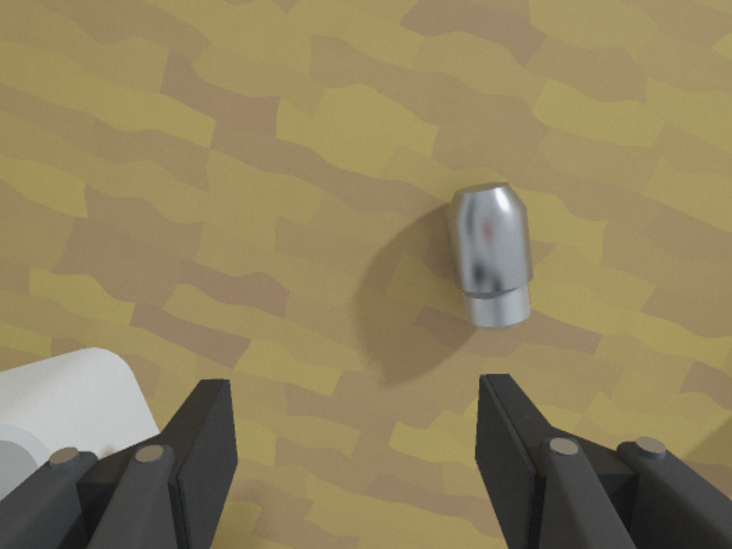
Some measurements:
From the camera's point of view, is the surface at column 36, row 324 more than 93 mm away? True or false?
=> True
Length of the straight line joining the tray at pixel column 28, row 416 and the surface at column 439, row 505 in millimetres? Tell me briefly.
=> Roughly 137 mm in a straight line.
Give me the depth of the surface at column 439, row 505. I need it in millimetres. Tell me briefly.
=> 182 mm, roughly.
